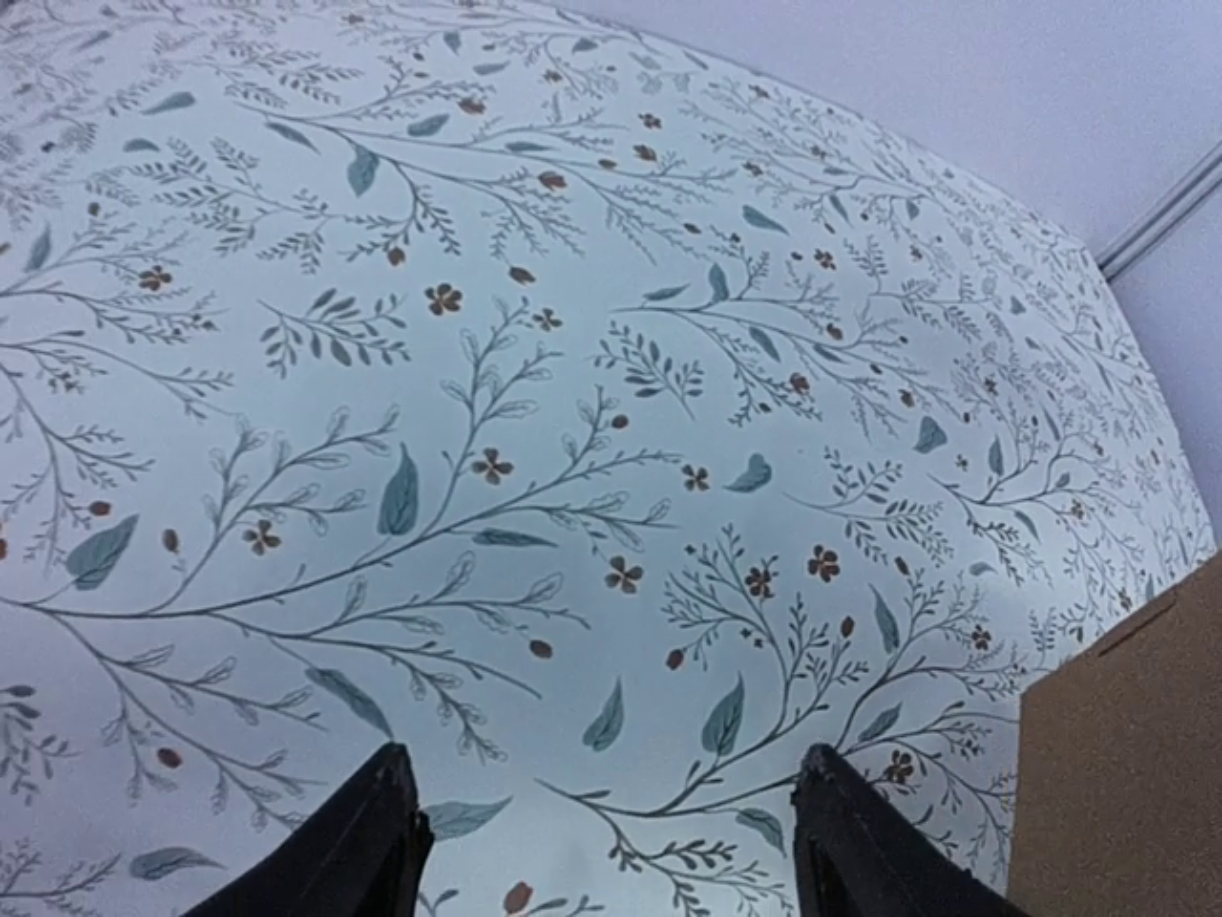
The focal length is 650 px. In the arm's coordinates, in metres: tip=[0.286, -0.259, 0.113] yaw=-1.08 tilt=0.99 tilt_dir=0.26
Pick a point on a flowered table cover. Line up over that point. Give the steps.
Flowered table cover: at (516, 392)
Going straight down, the gripper lands at: (484, 780)
Error right in the picture ≈ 0.002 m
Error up in the picture ≈ 0.145 m
Picture right, in the arm's axes = (cos(yaw), sin(yaw)) = (cos(-1.08), sin(-1.08)) = (0.471, -0.882)
Picture up, in the arm's axes = (-sin(yaw), cos(yaw)) = (0.882, 0.471)
Move = error right × picture right + error up × picture up = 0.002 × (0.471, -0.882) + 0.145 × (0.882, 0.471) = (0.129, 0.067) m
Goal = tip + move = (0.286, -0.259) + (0.129, 0.067) = (0.415, -0.192) m
Length of the move = √(0.129² + 0.067²) = 0.145 m
Already lined up (within 0.02 m)? 0.145 ≥ 0.02, so no
